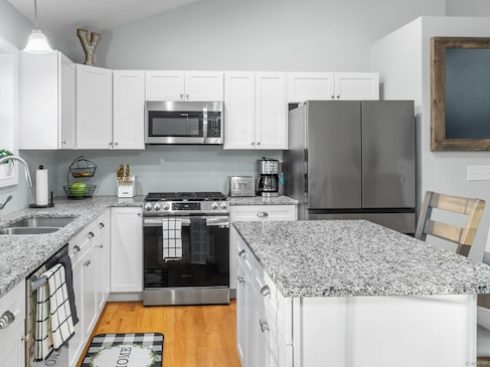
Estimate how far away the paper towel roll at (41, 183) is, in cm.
311.1
